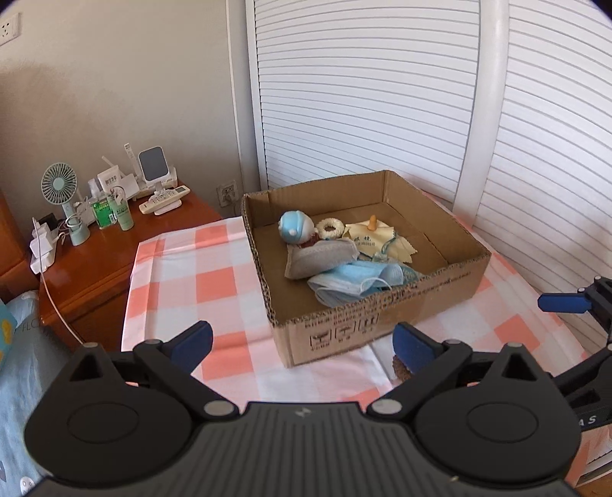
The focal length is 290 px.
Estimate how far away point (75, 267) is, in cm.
48.8
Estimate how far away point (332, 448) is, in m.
0.05
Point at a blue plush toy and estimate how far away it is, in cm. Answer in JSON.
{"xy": [296, 228], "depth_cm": 37.4}
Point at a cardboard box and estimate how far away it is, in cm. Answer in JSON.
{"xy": [309, 330], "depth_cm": 23.7}
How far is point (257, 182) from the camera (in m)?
1.10
